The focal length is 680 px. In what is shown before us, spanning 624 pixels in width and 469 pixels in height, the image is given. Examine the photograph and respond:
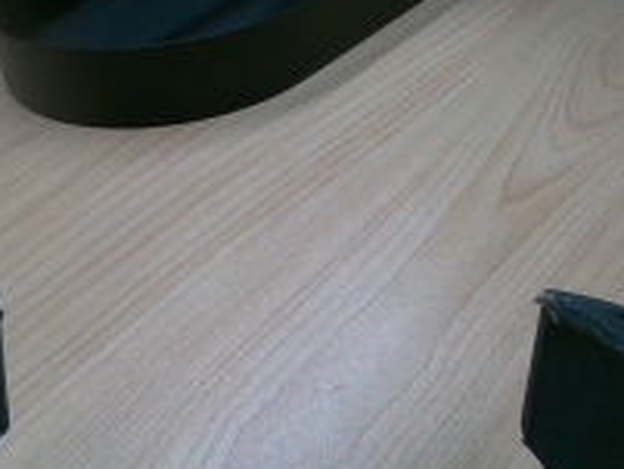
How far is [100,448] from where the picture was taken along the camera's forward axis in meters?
0.144

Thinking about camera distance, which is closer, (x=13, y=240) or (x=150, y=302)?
(x=150, y=302)

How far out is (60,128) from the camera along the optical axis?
0.249 m

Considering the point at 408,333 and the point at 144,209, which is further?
the point at 144,209

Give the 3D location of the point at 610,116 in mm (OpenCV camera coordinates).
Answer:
(95, -38, 240)

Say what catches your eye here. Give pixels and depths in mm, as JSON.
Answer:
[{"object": "oval tray", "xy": [166, 60], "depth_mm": 231}]

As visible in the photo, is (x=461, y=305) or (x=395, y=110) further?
(x=395, y=110)

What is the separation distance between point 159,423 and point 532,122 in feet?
0.525

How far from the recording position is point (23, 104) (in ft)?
0.853

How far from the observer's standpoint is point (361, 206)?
8.18 inches

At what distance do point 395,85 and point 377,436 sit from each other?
15.2 cm

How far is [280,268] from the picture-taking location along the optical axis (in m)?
0.188

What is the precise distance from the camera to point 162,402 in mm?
154

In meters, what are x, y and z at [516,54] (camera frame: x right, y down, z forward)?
(0.075, -0.067, 0.275)

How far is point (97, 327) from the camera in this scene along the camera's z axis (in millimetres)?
172

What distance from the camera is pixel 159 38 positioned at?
298 mm

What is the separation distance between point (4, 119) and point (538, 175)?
0.195m

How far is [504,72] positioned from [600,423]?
0.199 m
